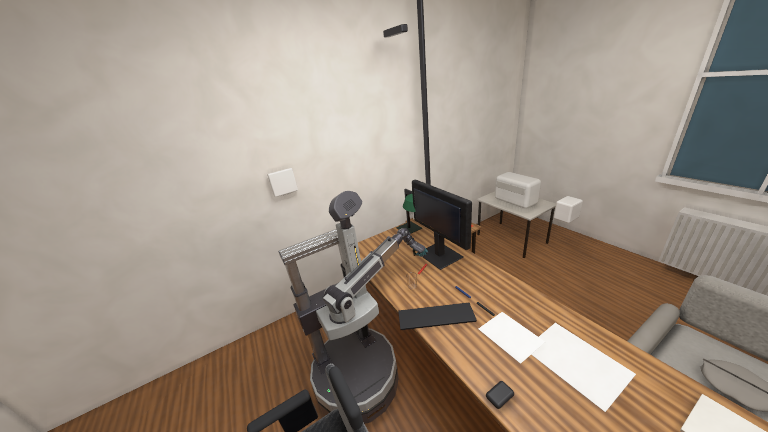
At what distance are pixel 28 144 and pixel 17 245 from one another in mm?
619

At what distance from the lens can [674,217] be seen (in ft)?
8.717

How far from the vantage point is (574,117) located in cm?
309.8

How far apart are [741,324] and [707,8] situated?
2.283m

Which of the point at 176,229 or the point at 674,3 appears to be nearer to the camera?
the point at 176,229

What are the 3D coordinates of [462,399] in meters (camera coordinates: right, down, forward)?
(0.543, 1.270, 1.926)

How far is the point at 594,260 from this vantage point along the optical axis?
300.7cm

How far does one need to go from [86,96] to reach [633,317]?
13.677 feet

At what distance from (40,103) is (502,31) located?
3.769m

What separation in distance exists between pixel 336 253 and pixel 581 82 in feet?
10.288

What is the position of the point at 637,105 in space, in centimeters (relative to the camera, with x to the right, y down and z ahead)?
(238.2, -103.8, 261.6)

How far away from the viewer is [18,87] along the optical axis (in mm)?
1462

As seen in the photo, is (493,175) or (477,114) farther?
(493,175)

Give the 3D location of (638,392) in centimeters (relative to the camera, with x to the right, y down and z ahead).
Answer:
(107.9, 74.8, 118.0)

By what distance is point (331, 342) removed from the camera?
7.112 ft

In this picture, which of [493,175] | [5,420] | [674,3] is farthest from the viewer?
[493,175]

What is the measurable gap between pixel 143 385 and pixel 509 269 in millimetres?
3536

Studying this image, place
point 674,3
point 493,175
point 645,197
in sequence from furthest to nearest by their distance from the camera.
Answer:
point 493,175 → point 645,197 → point 674,3

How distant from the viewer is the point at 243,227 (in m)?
2.301

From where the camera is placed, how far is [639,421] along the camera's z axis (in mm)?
1091

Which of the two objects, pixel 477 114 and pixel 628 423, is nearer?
pixel 628 423

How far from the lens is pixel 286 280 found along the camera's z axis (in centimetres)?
267.8

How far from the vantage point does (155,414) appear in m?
2.081
